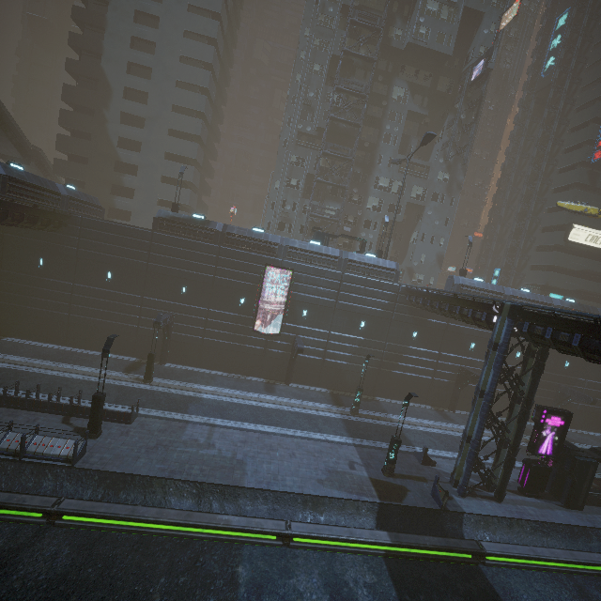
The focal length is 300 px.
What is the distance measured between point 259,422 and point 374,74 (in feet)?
145

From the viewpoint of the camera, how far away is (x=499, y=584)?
1417 cm

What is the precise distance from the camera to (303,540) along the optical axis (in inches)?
553

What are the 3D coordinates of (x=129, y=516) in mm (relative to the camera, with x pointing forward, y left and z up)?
(12867, 7338, -9228)

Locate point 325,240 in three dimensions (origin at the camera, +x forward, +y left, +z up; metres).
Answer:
(31.52, -2.61, 6.25)

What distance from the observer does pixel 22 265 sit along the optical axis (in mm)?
26500

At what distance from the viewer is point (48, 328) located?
27.4 m

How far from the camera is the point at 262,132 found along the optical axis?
232 feet

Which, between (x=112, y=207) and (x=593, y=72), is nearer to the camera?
(x=112, y=207)

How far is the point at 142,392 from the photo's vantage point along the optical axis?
22.5m

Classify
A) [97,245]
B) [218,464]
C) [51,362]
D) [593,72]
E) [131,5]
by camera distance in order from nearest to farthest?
[218,464]
[51,362]
[97,245]
[131,5]
[593,72]

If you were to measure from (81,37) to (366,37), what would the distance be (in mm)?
35103

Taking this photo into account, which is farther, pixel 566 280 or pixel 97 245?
pixel 566 280

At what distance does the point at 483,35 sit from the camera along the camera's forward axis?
127 feet

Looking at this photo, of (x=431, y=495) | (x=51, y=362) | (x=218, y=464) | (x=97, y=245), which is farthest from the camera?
(x=97, y=245)

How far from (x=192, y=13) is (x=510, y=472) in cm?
5664

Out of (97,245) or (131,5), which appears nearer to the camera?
(97,245)

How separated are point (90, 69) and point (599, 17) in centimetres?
7176

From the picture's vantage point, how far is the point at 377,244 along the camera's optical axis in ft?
149

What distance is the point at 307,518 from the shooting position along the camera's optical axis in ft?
50.0

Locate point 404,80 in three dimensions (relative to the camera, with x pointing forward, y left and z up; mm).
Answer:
(41281, -14255, 30251)

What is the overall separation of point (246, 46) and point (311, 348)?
73.4 metres

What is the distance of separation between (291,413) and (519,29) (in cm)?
9443
